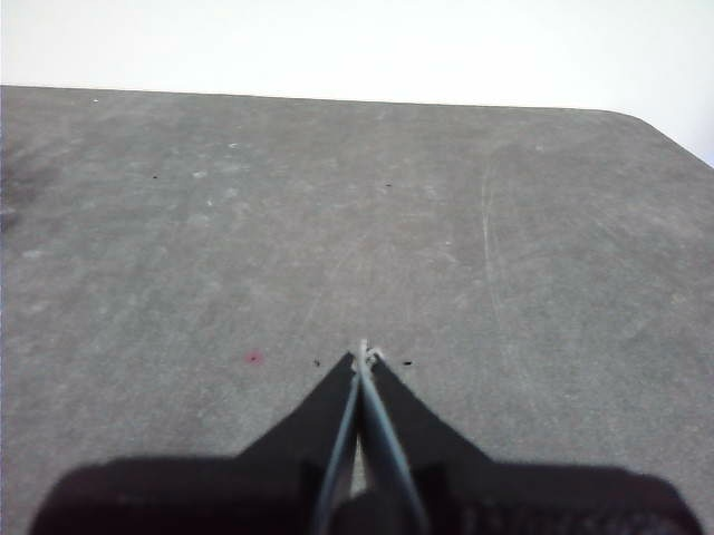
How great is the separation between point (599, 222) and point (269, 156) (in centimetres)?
33.7

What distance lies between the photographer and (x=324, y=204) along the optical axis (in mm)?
459

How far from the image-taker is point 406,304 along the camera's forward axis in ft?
1.132

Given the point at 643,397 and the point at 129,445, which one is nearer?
the point at 129,445

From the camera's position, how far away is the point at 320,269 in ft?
1.229

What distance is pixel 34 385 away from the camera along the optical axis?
0.270 meters

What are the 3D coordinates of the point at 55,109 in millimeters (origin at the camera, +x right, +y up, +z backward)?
(-384, 194, -624)

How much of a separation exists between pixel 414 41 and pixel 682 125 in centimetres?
41.6

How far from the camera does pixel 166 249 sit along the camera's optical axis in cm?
38.3

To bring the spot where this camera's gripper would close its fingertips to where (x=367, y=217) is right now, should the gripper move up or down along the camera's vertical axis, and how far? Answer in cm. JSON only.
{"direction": "up", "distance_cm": 6.9}

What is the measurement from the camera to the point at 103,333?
0.999ft

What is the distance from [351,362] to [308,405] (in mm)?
27

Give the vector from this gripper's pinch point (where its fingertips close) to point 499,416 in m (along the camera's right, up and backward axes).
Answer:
(0.072, -0.055, -0.137)

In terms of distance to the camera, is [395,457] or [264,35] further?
[264,35]

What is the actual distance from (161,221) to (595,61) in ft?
1.978

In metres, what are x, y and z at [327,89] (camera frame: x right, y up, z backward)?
(-0.054, 0.248, -0.707)

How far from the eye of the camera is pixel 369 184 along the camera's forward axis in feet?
1.636

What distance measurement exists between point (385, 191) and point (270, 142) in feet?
0.563

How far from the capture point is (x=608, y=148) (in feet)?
2.045

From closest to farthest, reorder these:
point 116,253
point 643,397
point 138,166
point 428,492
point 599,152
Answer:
point 428,492 → point 643,397 → point 116,253 → point 138,166 → point 599,152

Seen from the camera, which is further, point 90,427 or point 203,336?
point 203,336

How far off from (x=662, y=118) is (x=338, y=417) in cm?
81.4

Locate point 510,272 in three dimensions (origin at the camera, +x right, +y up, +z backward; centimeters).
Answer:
(11.0, -0.5, -38.3)

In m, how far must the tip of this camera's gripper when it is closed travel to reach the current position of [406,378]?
0.163

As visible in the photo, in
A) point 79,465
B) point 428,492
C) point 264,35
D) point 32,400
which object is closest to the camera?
point 428,492

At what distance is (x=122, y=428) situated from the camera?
25.1 cm

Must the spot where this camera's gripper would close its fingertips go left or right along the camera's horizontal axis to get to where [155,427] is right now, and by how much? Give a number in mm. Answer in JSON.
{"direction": "left", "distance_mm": 105}
